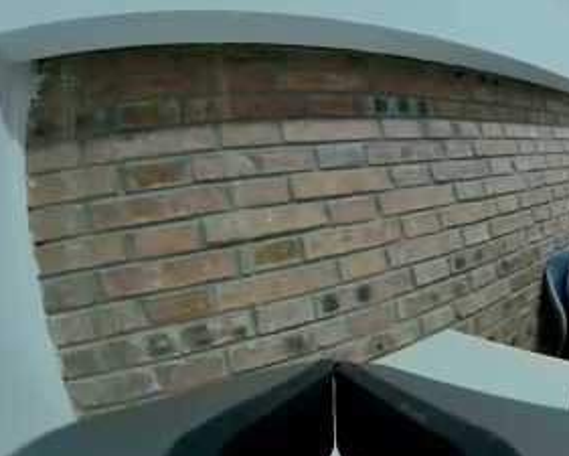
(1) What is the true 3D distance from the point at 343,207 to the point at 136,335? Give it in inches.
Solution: 18.0in
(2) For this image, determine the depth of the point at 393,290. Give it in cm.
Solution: 64.1cm
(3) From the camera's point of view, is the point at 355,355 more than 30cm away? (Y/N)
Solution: Y
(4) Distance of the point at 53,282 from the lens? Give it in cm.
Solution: 46.9cm
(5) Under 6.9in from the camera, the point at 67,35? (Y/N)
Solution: N
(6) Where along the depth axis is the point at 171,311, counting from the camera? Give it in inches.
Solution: 20.3in
